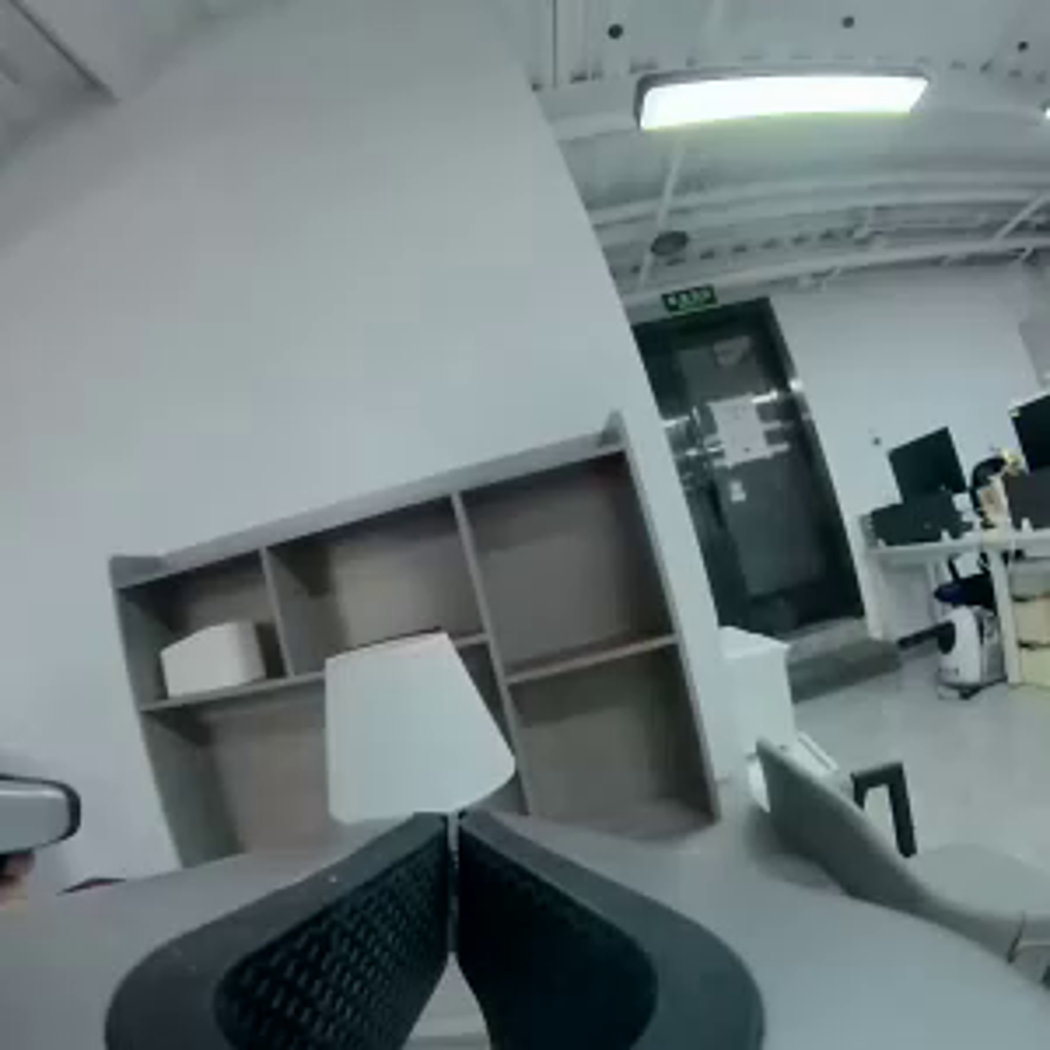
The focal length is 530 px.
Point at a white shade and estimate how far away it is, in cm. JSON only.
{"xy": [418, 743], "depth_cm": 52.0}
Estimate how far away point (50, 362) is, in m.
1.042
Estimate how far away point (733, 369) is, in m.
3.227
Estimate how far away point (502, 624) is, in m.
0.874
